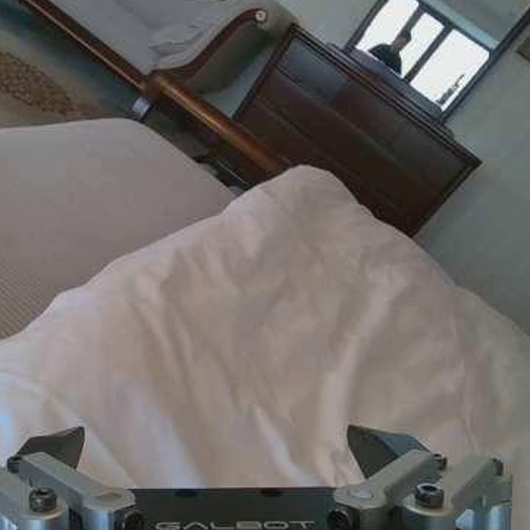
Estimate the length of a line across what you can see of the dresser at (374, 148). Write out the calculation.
Actual span ≈ 108.6 cm
Edge pixels: (265, 70), (445, 198)
Apparent span = sqrt((445 - 265)^2 + (198 - 70)^2) = 221 px
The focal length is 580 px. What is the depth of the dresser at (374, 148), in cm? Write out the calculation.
Distance from the camera = focal length * actual span / apparent span = 580 * 108.6 / 221 = 285.0 cm
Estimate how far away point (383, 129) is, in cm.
277.9
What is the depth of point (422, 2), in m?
2.909
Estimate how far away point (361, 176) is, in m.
2.874
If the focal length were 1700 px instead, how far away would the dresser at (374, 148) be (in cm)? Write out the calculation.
Distance from the camera = focal length * actual span / apparent span = 1700 * 108.6 / 221 = 835.4 cm
